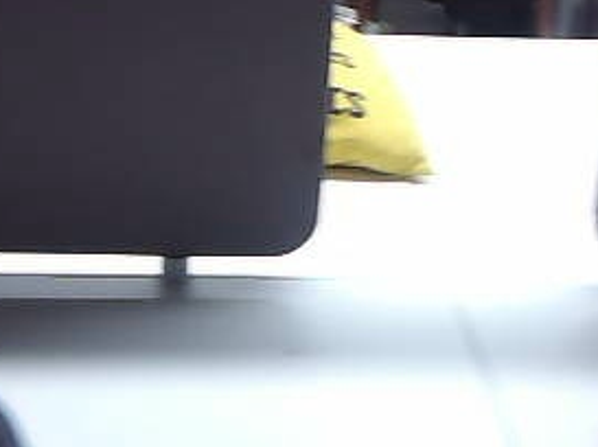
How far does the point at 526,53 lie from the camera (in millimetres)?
1348

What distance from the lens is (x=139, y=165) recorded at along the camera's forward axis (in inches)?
26.58

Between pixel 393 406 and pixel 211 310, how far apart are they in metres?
0.156

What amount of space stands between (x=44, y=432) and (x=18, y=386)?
0.049 metres

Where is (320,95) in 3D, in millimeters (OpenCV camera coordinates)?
(15, -86, 662)

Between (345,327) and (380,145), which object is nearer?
(345,327)

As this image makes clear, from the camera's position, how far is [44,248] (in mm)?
699

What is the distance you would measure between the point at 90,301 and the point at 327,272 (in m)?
0.174

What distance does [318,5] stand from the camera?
63.4 centimetres

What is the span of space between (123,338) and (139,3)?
0.217 meters

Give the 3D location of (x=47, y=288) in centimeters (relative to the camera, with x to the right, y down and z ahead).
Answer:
(-17.8, 4.5, 71.1)

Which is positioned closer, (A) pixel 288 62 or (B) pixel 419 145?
(A) pixel 288 62

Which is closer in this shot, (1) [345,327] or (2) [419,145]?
(1) [345,327]

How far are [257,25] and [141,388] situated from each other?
9.40 inches

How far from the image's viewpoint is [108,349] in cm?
64.5

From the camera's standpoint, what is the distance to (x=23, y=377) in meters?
0.613

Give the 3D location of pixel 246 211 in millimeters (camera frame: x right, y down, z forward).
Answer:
(-37, -8, 695)

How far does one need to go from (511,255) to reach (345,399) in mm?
244

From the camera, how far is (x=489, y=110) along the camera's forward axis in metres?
1.113

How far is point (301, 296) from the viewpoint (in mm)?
717

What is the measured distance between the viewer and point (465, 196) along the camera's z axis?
0.895 m
